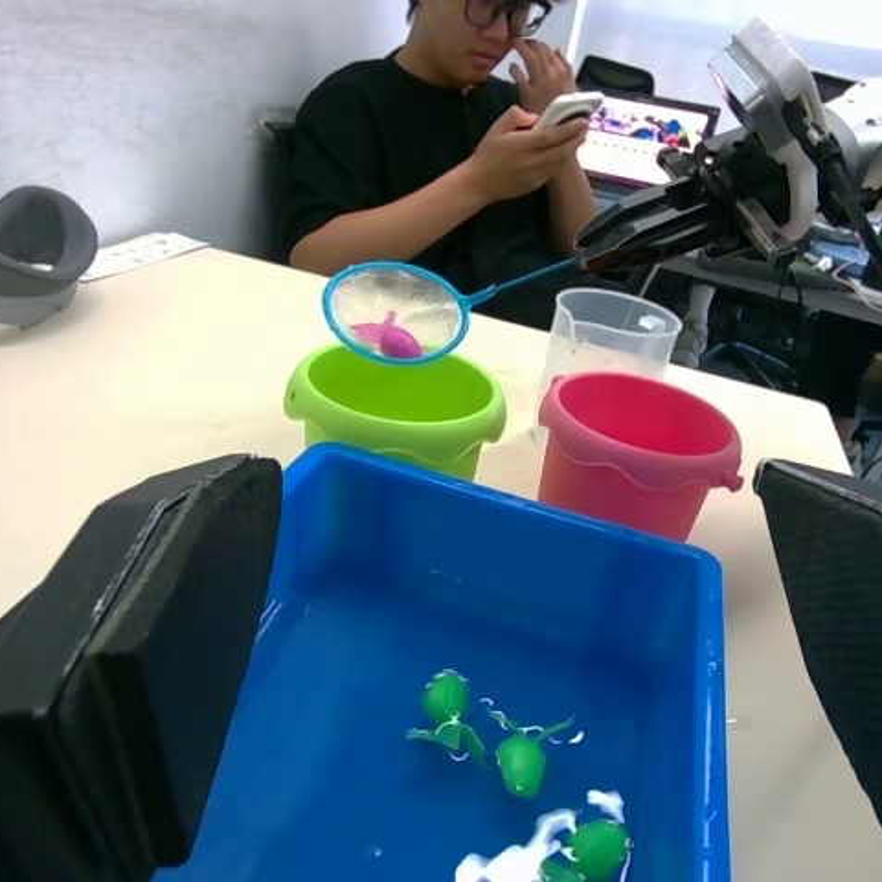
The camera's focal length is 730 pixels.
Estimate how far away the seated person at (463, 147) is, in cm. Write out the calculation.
Actual size ≈ 35.7 cm
Opposite edges: (291, 147), (579, 147)
Size in pixels = 579 − 291 = 288 px
Depth = focal length × actual size ÷ size in pixels = 730 × 35.7 ÷ 288 = 90.5 cm
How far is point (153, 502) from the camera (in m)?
0.073
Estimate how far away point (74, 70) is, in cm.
68.7
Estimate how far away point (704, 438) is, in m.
0.420
